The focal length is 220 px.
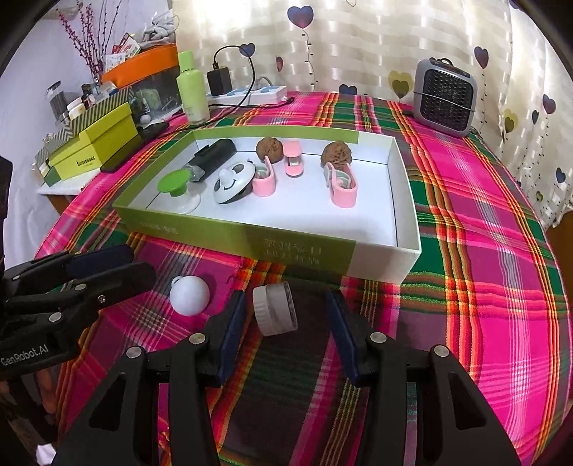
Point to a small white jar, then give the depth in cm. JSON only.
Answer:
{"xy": [273, 308], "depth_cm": 10.3}

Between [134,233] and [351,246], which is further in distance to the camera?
[134,233]

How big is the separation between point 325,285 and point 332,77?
1.705 feet

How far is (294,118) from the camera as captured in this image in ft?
1.043

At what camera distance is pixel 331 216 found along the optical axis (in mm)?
169

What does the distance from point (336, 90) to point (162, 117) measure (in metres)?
0.479

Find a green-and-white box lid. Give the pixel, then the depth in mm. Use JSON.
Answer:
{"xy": [229, 238], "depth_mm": 137}

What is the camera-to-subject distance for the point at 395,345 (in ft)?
0.227

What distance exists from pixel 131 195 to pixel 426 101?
0.443 meters

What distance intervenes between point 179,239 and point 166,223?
18 mm

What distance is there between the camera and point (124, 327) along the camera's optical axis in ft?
0.395

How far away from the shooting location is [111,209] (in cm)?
21.5

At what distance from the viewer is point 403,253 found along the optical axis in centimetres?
10.5

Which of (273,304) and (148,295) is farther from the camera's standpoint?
(148,295)

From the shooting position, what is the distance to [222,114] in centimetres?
37.1

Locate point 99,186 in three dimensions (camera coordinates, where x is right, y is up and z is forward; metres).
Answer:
(-0.314, 0.092, 0.265)

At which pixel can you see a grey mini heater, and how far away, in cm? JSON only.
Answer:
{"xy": [446, 98], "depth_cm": 23.6}

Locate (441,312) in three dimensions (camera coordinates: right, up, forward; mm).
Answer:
(100, -46, 110)

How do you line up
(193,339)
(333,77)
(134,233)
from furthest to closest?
1. (333,77)
2. (134,233)
3. (193,339)

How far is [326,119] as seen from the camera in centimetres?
30.3
